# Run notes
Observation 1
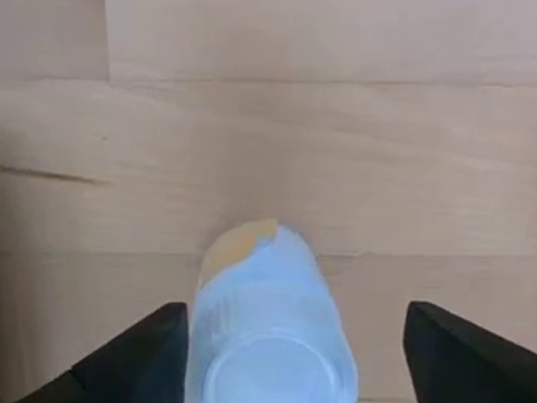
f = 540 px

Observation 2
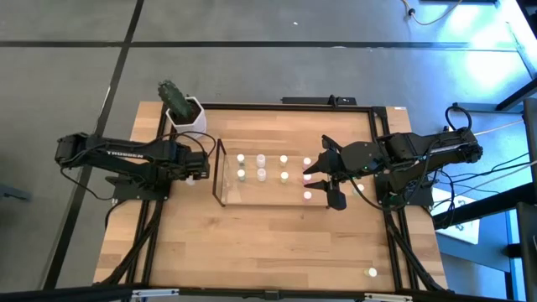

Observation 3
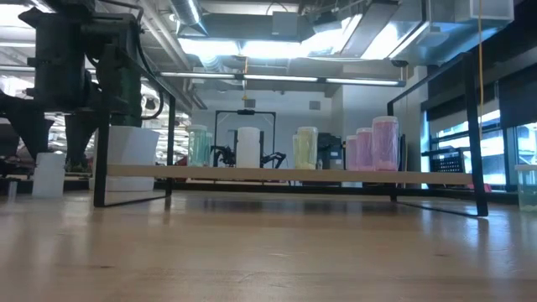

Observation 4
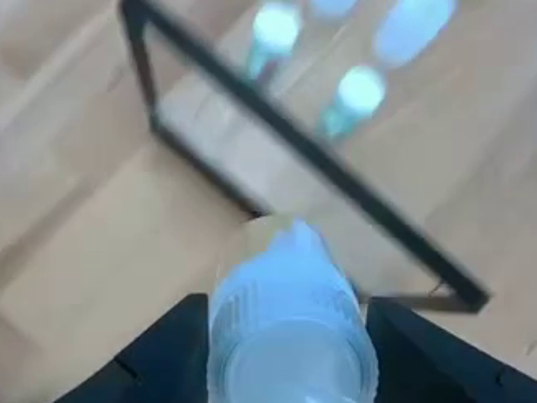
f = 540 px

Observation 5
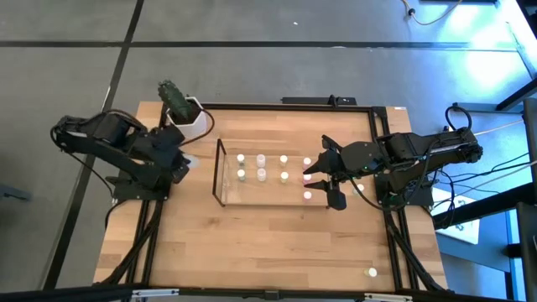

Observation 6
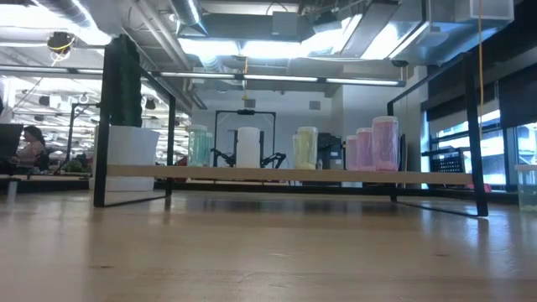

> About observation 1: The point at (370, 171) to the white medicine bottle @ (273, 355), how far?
about 7.4cm
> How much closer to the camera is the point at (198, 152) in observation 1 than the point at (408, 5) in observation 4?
18.8cm
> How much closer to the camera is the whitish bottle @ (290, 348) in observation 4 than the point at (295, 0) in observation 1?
4.7cm
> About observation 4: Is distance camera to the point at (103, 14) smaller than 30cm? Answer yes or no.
no
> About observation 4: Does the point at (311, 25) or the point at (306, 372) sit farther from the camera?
the point at (311, 25)
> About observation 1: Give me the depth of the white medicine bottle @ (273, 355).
about 8.9cm
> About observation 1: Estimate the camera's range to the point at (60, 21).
about 13.7cm
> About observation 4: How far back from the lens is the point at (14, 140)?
about 38.1cm
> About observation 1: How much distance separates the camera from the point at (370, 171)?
about 14.9cm
